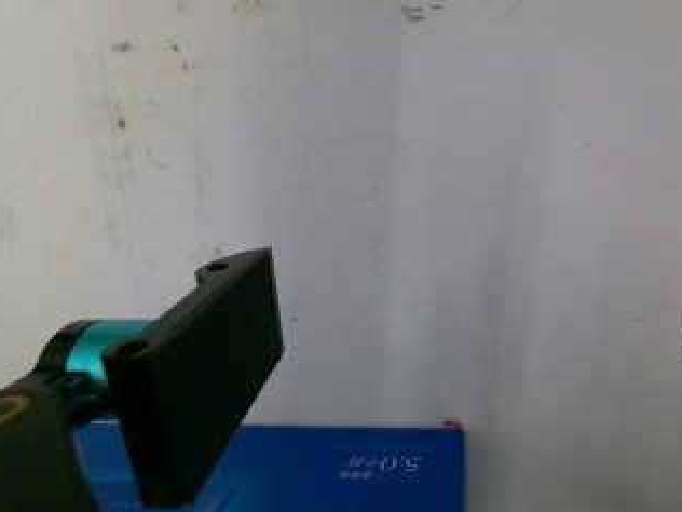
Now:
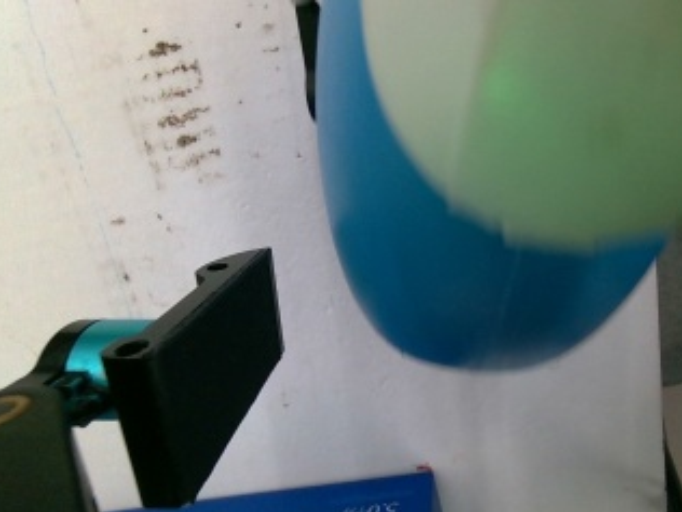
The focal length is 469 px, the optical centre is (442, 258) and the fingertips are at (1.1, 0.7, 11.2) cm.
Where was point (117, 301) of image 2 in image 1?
[105, 152]
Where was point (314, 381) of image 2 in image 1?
[335, 292]
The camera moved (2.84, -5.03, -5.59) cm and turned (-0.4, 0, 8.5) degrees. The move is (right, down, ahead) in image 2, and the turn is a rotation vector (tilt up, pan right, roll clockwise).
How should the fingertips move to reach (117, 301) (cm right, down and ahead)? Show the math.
Match in image 1: (105, 152)
Lens distortion: small
With the camera's turn undone = (105, 152) rotated by (0.4, 0, -8.5) degrees = (92, 200)
Shift in y = 200 - 301 = -101 px
Pixels from centre = 200 - 258 = -58 px
Depth = (focal length · move down - pixels from centre · move ahead) / shift = (469 · (-5.03) - (-58) · (-5.59)) / (-101) = (-2359.07 - 324.22) / (-101) = -2683.29 / (-101) = 26.6 cm
Right of the camera ≈ -18.7 cm
Down from the camera ≈ 2.5 cm
From the fingertips = (right, down, depth) - fingertips = (-18.7, 2.5, 26.6) - (1.1, 0.7, 11.2) = (-19.8, 1.8, 15.4) cm
Between the fingers? no
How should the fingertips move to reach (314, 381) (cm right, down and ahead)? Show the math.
Match in image 1: (335, 292)
Lens distortion: small
With the camera's turn undone = (335, 292) rotated by (0.4, 0, -8.5) degrees = (341, 304)
Shift in y = 304 - 381 = -77 px
Pixels from centre = 304 - 258 = 46 px
Depth = (focal length · move down - pixels from centre · move ahead) / shift = (469 · (-5.03) - 46 · (-5.59)) / (-77) = (-2359.07 - (-257.14)) / (-77) = -2101.93 / (-77) = 27.3 cm
Right of the camera = (x - centre x) · depth / focal length = (314 - 442) · 27.3 / 469 = -7.5 cm
Down from the camera = (y - centre y) · depth / focal length = (381 - 258) · 27.3 / 469 = 7.2 cm
From the fingertips = (right, down, depth) - fingertips = (-7.5, 7.2, 27.3) - (1.1, 0.7, 11.2) = (-8.6, 6.5, 16.1) cm
Between the fingers? no
